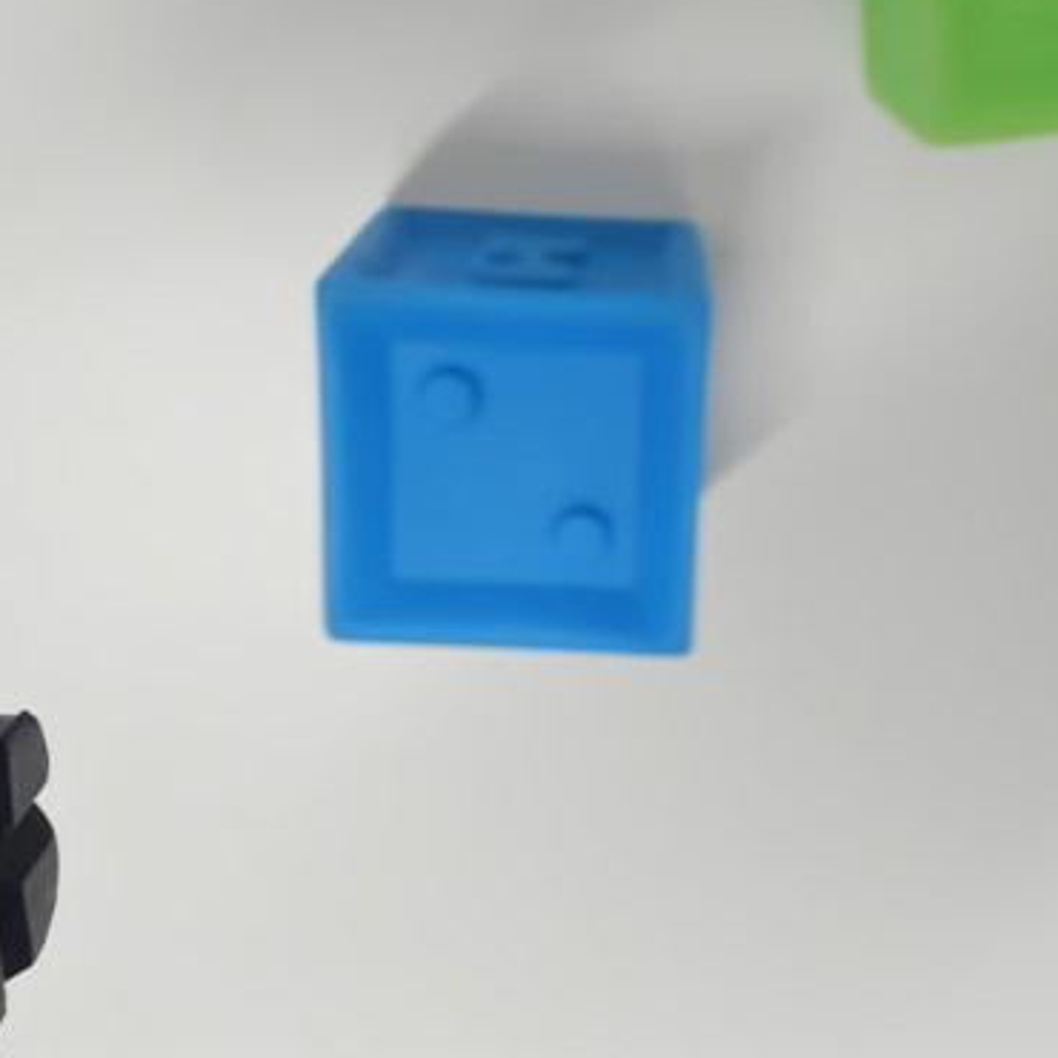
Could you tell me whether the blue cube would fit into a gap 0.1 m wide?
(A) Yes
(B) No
(A)
